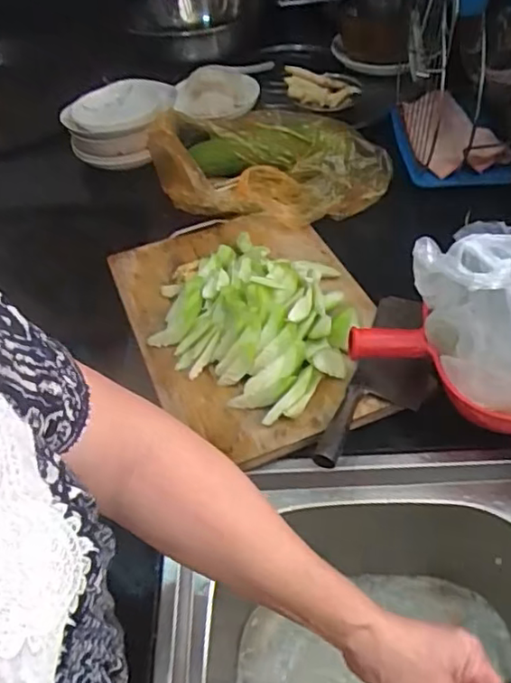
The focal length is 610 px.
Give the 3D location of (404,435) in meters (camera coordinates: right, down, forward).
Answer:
(0.158, 0.100, 0.646)

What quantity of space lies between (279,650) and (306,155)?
2.193ft

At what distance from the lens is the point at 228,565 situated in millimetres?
425

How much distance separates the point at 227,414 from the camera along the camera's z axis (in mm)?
657

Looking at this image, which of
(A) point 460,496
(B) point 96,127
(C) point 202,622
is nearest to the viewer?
(C) point 202,622

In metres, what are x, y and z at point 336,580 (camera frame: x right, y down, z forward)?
(0.057, 0.170, 0.432)

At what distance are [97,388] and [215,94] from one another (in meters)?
0.792

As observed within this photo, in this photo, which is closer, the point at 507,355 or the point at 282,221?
the point at 507,355

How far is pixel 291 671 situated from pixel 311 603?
12.14 inches

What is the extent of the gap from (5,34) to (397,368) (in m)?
1.159

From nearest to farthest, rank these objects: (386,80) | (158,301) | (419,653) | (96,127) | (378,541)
(419,653), (378,541), (158,301), (96,127), (386,80)

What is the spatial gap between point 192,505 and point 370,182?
24.36 inches

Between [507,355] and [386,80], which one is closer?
[507,355]

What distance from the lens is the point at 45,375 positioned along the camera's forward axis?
333 millimetres

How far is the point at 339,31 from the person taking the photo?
1.162 m

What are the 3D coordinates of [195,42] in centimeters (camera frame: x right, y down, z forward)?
(-11.6, -57.7, 119.0)

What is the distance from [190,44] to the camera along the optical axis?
1189mm

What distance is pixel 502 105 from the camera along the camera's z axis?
89.3cm

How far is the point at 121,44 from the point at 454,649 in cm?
121.3

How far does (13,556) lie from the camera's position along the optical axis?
256 mm

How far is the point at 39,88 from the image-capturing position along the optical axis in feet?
4.423

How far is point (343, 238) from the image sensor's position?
0.903m
